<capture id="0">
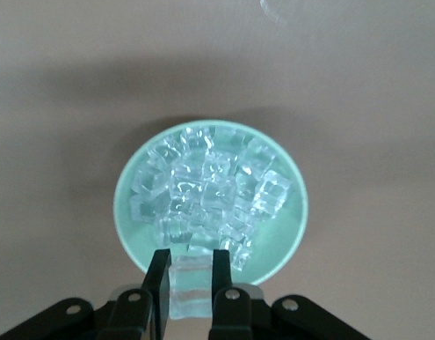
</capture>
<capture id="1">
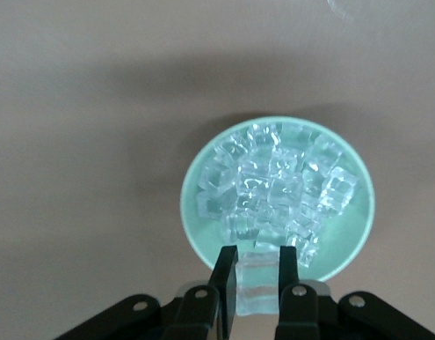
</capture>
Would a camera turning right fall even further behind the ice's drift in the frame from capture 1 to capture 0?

Yes

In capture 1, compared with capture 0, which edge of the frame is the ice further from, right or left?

Left

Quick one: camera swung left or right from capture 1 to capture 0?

Right

